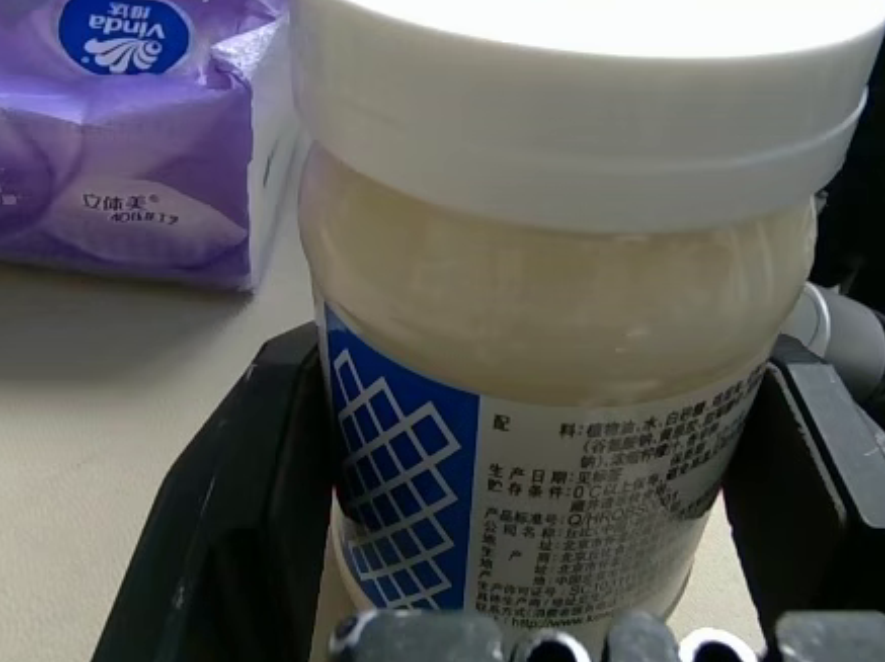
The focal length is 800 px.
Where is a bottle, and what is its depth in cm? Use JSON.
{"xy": [576, 110], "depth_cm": 5.6}
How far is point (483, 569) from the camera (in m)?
0.083
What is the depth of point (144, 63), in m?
0.160
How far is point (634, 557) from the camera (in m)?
0.084
